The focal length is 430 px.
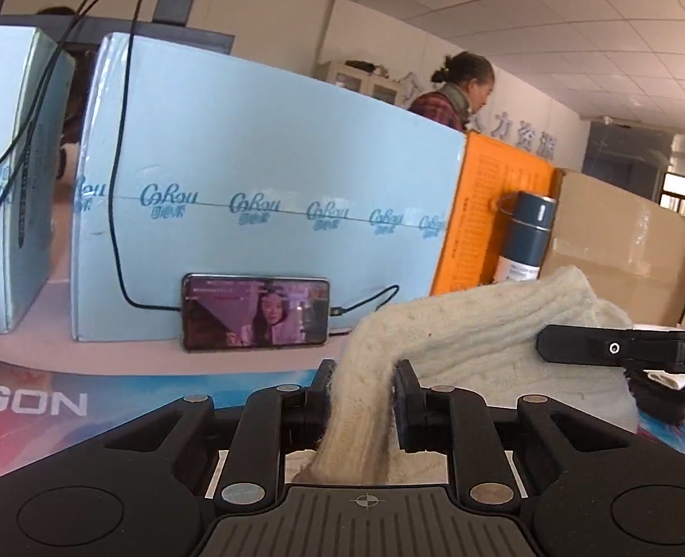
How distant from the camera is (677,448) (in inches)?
13.13

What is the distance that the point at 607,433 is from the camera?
7.3cm

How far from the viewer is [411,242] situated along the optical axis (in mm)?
558

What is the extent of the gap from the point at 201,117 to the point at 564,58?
459.1cm

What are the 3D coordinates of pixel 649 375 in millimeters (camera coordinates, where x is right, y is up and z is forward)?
(386, -128, 426)

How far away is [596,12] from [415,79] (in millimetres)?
2207

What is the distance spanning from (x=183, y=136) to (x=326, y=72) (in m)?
3.93

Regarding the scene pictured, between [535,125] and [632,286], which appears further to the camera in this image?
[535,125]

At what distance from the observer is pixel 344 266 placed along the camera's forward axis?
1.641 ft

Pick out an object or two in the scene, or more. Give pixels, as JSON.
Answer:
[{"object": "cream knit sweater", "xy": [486, 329]}]

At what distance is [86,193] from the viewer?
1.018ft

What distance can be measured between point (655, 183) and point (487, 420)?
6.21m

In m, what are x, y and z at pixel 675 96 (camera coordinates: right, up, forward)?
(3.470, 1.906, 3.123)

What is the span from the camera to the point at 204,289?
394 mm

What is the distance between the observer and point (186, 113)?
34.0cm

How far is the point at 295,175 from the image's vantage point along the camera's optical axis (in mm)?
426

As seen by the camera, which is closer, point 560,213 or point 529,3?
point 560,213

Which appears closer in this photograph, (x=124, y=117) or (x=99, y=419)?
(x=99, y=419)
